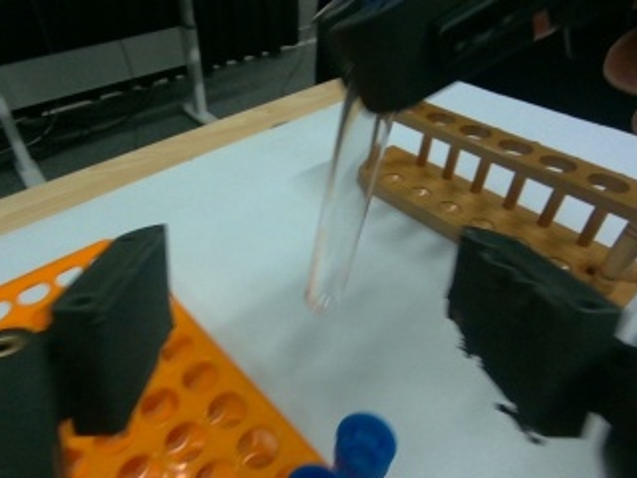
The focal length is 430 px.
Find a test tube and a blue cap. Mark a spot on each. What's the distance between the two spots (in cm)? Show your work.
Test tube: at (365, 126), depth ~ 10.6 cm
Blue cap: at (365, 443), depth ~ 11.6 cm
Difference across the image ~ 8.3 cm
Depth difference = 11.6 - 10.6 = 1.0 cm
Distance = sqrt(difference across the image**2 + depth difference**2) = sqrt(8.3**2 + 1.0**2) = 8.4 cm
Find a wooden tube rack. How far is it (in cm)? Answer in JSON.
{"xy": [448, 200], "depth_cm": 37.3}
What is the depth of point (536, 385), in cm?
7.5
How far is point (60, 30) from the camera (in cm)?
170.9
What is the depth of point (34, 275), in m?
0.27
